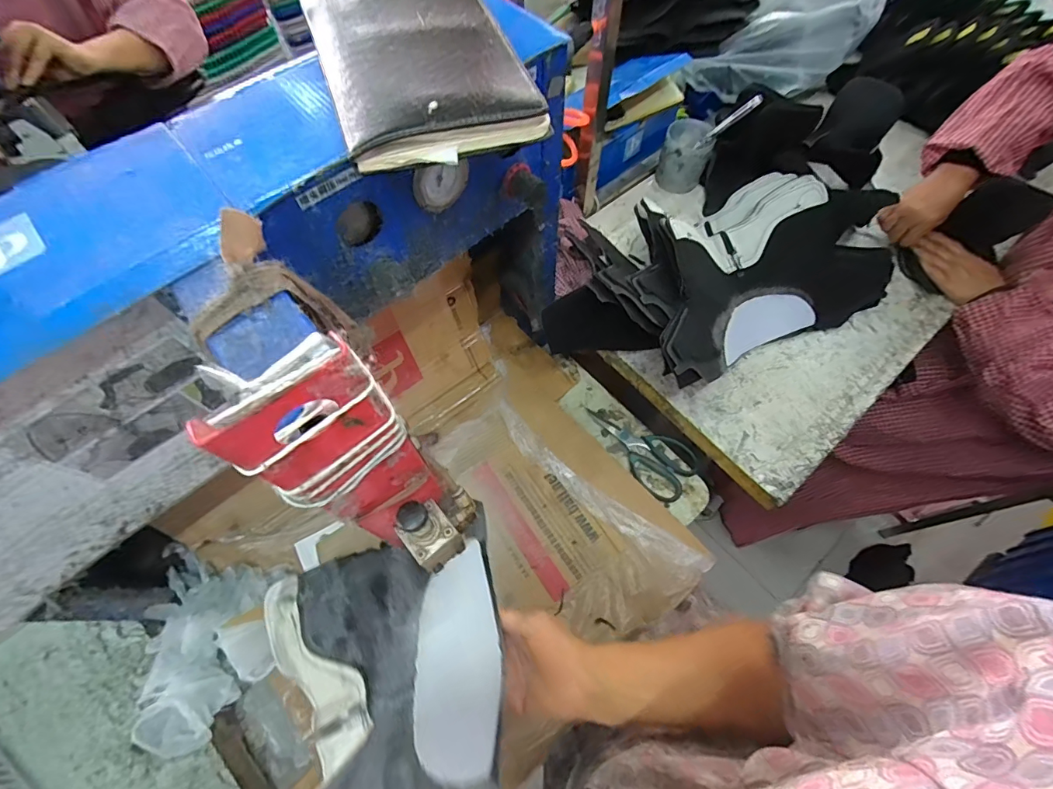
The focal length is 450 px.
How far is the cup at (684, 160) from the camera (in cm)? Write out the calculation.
Edges: (697, 119), (672, 193)
Physical size ≈ 13.9 cm
Apparent size = sqrt((697 - 672)^2 + (193 - 119)^2) = 78 px
Depth = focal length * physical size / apparent size = 450 * 13.9 / 78 = 80.2 cm
